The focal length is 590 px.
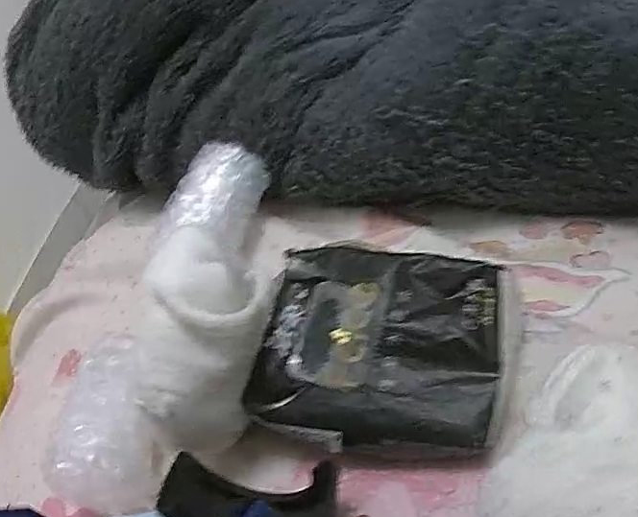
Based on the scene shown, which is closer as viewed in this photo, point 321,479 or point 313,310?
point 321,479

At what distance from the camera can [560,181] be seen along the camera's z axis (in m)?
0.191

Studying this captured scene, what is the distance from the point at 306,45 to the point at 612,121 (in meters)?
0.146

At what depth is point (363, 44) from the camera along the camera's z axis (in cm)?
24.5

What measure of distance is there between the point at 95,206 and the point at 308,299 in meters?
1.657

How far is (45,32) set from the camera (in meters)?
0.299

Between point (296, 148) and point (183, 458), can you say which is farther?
point (296, 148)

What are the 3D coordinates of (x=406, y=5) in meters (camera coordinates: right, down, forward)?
(0.034, -0.116, 0.251)

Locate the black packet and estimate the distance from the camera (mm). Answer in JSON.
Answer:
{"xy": [388, 347], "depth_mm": 154}

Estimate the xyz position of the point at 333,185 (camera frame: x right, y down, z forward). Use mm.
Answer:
(6, -30, 248)

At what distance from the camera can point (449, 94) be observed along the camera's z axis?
0.198 m

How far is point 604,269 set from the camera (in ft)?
0.588

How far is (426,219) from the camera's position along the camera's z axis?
0.234 m

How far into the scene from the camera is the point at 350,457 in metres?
0.160

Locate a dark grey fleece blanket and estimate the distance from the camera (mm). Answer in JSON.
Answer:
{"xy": [628, 21], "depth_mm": 154}

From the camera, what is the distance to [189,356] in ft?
0.489

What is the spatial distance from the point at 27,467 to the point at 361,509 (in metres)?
0.160

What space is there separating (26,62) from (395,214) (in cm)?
24.8

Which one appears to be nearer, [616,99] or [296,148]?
[616,99]
